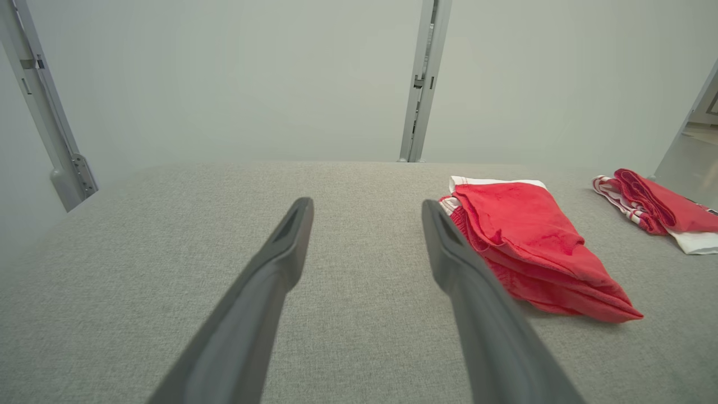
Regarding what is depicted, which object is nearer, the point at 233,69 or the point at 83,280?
the point at 83,280

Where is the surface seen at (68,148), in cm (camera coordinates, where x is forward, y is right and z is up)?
(75.2, -84.2, 12.5)

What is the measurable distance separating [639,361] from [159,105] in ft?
3.433

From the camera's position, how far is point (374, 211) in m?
0.364

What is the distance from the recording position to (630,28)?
773 millimetres

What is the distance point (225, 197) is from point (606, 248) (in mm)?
505

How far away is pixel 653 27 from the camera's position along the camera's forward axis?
2.527ft

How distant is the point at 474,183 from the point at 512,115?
689 millimetres

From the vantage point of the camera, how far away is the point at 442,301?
25.2 cm

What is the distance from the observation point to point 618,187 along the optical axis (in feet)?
1.464

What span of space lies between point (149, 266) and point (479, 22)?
2.977 ft

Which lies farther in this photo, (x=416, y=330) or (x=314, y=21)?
(x=314, y=21)

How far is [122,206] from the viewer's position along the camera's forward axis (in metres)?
0.356

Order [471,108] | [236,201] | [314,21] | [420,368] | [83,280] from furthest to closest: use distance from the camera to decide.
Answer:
[471,108]
[314,21]
[236,201]
[83,280]
[420,368]

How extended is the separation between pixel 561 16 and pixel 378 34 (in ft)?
1.744

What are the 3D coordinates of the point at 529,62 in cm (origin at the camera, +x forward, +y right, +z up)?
(80.2, 51.1, 39.0)

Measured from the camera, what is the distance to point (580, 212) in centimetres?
41.0

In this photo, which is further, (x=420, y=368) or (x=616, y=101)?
(x=616, y=101)

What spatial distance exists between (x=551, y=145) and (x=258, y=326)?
44.63 inches

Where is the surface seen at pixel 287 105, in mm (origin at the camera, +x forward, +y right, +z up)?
(796, -207, 254)

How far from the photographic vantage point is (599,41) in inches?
30.98

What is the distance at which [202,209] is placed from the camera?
1.148 ft

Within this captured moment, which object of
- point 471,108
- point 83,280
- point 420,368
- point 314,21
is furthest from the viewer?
point 471,108
